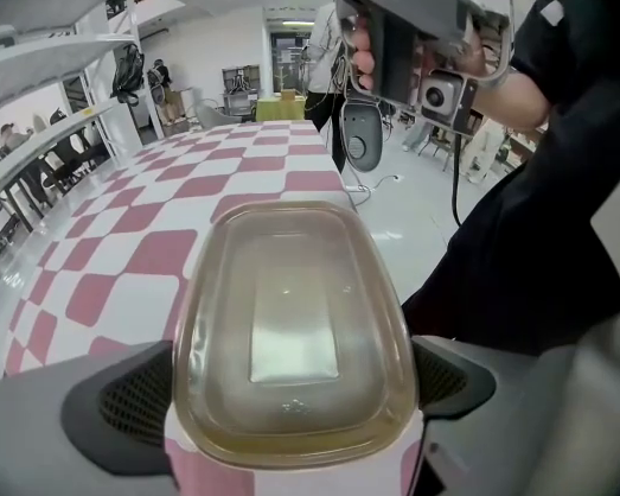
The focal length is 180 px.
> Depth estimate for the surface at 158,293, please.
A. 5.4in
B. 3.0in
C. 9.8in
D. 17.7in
A.
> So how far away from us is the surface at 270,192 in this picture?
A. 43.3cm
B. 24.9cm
B.
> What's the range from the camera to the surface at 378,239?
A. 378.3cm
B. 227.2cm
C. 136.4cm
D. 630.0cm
C.
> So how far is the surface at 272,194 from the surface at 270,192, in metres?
0.004m
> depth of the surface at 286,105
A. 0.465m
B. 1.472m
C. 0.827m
B.
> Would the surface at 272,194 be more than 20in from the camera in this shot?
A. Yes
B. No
B.
